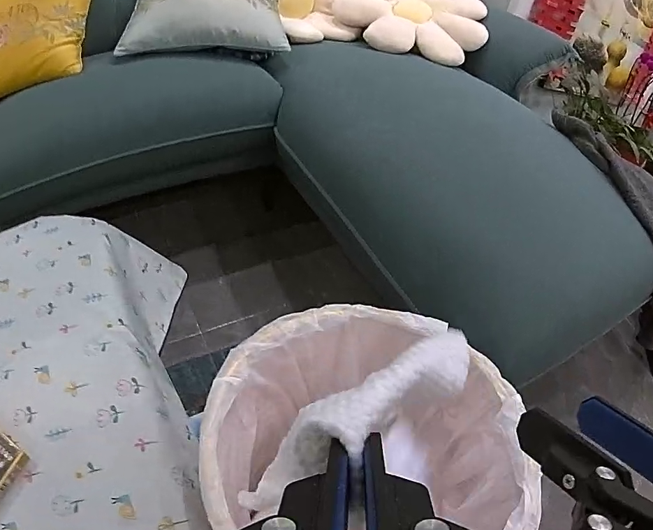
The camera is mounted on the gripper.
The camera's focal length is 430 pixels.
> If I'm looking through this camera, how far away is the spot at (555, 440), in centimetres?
The depth is 12.6 centimetres.
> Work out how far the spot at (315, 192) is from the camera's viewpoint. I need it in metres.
0.806 metres from the camera.
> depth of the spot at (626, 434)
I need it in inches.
About 5.2 inches.
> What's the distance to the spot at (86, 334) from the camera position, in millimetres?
325 millimetres.
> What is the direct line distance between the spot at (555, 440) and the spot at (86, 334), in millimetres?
About 349 millimetres, straight-line.
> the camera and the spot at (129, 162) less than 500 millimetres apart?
No
